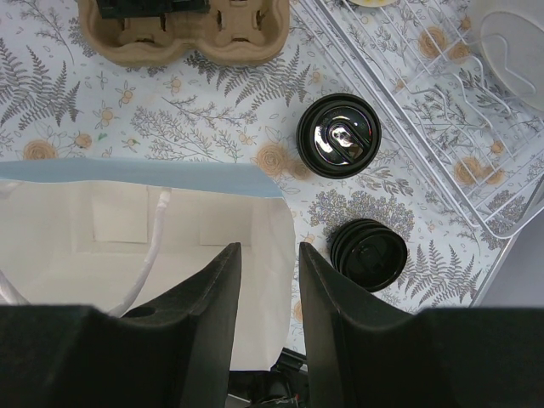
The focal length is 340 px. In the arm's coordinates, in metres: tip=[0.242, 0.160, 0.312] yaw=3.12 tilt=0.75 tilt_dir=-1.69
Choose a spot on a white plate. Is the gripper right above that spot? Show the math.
White plate: at (509, 42)
Spot straight below the gripper: (251, 193)
Error right in the image ≈ 0.271 m
Error up in the image ≈ 0.167 m
Image right, in the arm's axes = (cos(yaw), sin(yaw)) = (cos(3.12), sin(3.12)) = (-1.000, 0.022)
Image up, in the arm's axes = (-sin(yaw), cos(yaw)) = (-0.022, -1.000)
Move = error right · image right + error up · image up = 0.271 · (-1.000, 0.022) + 0.167 · (-0.022, -1.000) = (-0.275, -0.161) m
Goal = tip + move = (0.242, 0.160) + (-0.275, -0.161) = (-0.033, -0.001) m
Length of the move = √((-0.275)² + (-0.161)²) = 0.319 m
Lined up (within 0.02 m)? 0.319 ≥ 0.02, so no
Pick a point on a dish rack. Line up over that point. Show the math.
Dish rack: at (399, 102)
Spot straight below the gripper: (251, 193)
Error right in the image ≈ 0.199 m
Error up in the image ≈ 0.121 m
Image right, in the arm's axes = (cos(yaw), sin(yaw)) = (cos(3.12), sin(3.12)) = (-1.000, 0.022)
Image up, in the arm's axes = (-sin(yaw), cos(yaw)) = (-0.022, -1.000)
Move = error right · image right + error up · image up = 0.199 · (-1.000, 0.022) + 0.121 · (-0.022, -1.000) = (-0.202, -0.117) m
Goal = tip + move = (0.242, 0.160) + (-0.202, -0.117) = (0.040, 0.043) m
Length of the move = √((-0.202)² + (-0.117)²) = 0.233 m
Lined up to begin with (within 0.02 m)? 0.233 ≥ 0.02, so no
